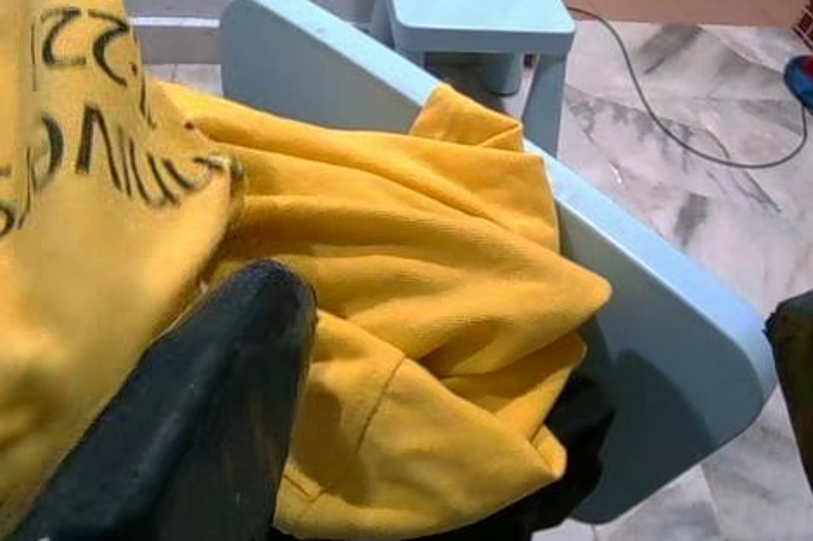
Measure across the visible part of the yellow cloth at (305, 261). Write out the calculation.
Actual span ≈ 17.7 cm
Edges: (14, 230), (607, 294)
Apparent span = √((607 - 14)² + (294 - 230)²) = 596 px
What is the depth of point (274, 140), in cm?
26.8
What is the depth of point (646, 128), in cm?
141.5
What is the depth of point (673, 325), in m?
0.320
